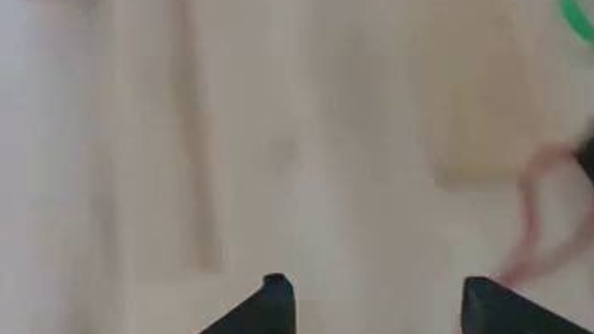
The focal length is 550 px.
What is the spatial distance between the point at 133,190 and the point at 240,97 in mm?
59

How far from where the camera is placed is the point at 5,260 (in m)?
0.232

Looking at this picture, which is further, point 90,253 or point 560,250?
point 90,253

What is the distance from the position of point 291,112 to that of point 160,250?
0.252ft

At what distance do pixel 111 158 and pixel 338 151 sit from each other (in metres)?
0.098

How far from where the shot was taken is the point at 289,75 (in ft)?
0.784

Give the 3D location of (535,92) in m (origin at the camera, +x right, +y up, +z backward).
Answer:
(0.095, 0.030, -0.215)

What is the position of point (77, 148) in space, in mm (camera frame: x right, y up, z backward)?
(-95, 8, -245)

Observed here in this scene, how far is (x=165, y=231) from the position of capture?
223mm

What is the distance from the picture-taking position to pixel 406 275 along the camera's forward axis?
198 millimetres

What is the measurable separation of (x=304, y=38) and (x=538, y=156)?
0.362 ft

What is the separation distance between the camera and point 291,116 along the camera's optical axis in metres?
0.232

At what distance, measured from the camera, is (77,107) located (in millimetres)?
253

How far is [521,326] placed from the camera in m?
0.078

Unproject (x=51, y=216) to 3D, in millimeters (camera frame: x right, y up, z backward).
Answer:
(-102, -21, -235)

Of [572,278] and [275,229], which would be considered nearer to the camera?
[572,278]

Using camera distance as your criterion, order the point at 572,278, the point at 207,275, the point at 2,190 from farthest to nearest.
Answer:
1. the point at 2,190
2. the point at 207,275
3. the point at 572,278

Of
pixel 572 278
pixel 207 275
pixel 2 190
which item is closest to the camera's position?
pixel 572 278

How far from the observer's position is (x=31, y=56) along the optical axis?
269 millimetres

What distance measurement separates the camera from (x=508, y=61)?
22.2 centimetres

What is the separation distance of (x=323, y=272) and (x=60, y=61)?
0.160 m

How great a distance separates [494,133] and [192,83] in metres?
0.129

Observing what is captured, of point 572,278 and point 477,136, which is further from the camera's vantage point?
point 477,136
